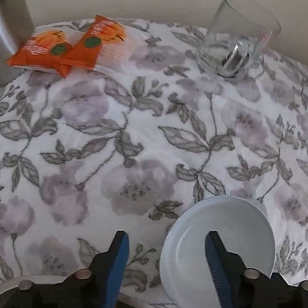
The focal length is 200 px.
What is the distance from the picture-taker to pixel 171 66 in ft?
0.865

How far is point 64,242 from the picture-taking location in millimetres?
178

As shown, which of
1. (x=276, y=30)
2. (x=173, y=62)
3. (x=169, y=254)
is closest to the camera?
(x=169, y=254)

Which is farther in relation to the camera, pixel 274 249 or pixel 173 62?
pixel 173 62

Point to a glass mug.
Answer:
(238,41)

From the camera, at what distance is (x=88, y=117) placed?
22.3 centimetres

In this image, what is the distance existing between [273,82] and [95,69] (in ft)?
0.926

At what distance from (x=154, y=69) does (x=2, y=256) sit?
302mm

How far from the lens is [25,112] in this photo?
0.711 feet

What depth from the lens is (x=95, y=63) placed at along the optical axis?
222 millimetres

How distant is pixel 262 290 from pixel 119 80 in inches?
9.82

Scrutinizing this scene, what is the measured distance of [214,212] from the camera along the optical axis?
17.4cm

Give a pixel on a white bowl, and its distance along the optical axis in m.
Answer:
(228,238), 0.179 m

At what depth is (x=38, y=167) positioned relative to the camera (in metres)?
0.199

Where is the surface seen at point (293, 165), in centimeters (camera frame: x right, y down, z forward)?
(20.1, 0.9, 24.1)

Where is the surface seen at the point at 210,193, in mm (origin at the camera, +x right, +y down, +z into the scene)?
(62, 43, 214)

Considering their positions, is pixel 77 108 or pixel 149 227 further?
pixel 77 108

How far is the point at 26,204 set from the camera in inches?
7.28

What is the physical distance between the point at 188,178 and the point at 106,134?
0.104m
